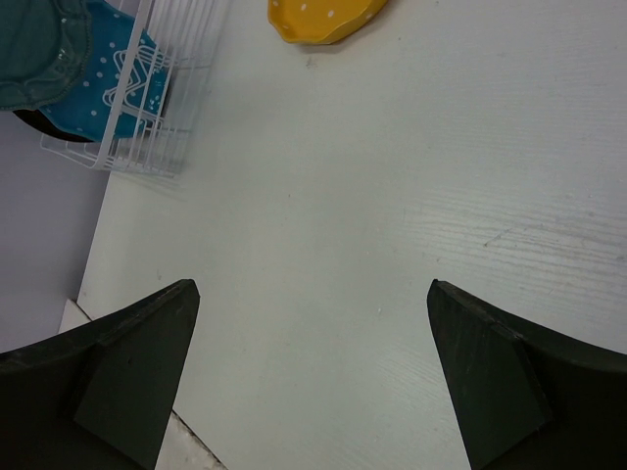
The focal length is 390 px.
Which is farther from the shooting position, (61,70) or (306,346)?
(61,70)

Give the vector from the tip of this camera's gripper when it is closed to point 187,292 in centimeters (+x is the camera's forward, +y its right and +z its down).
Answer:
(-1.1, -4.4, 0.0)

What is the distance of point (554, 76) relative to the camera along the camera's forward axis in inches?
10.05

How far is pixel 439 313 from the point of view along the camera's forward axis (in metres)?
0.13

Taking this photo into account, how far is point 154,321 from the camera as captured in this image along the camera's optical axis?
110mm

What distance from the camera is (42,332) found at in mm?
758

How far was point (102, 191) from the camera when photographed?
2.551ft

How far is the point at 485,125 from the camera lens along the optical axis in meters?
0.28

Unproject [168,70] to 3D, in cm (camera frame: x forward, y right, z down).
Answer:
(60.2, -22.2, -25.7)

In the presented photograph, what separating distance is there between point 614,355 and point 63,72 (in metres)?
0.64

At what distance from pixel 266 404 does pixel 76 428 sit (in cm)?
32.8

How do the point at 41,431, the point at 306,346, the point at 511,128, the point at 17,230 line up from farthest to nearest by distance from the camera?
the point at 17,230, the point at 306,346, the point at 511,128, the point at 41,431

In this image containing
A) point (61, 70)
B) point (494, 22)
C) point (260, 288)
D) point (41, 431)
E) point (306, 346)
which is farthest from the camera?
point (61, 70)

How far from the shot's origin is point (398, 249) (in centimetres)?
31.1

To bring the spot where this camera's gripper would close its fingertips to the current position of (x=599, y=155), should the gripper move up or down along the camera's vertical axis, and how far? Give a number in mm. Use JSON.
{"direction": "up", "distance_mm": 68}

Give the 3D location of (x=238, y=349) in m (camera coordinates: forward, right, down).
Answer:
(0.416, -0.077, 0.125)

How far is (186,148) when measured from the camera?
1.836ft

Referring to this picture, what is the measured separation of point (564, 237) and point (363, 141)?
17.9cm

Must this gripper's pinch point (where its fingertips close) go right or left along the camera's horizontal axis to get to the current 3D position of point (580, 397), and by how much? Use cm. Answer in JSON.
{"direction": "right", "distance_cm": 4.5}

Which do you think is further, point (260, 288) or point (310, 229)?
point (260, 288)

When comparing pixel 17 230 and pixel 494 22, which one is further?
pixel 17 230

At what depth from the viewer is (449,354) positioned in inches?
4.90

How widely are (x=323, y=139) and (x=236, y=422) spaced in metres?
0.30

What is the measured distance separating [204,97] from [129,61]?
0.11m

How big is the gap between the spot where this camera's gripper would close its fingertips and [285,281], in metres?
0.24

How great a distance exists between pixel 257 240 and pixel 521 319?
0.35 meters

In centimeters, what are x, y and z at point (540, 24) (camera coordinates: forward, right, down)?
(26.7, 16.1, -14.6)
